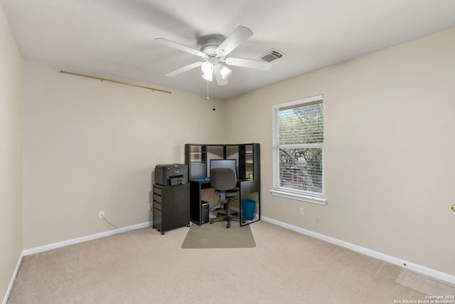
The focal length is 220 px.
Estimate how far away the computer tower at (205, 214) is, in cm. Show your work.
Endpoints: (205, 201), (205, 223)
Actual size: about 38.6 cm
Size in pixels = 223 - 201 = 22 px
Depth = focal length * actual size / size in pixels = 220 * 38.6 / 22 = 386.0 cm
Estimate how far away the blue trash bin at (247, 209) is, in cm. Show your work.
Endpoints: (248, 199), (248, 220)
Actual size: about 39.5 cm
Size in pixels = 220 - 199 = 21 px
Depth = focal length * actual size / size in pixels = 220 * 39.5 / 21 = 413.8 cm
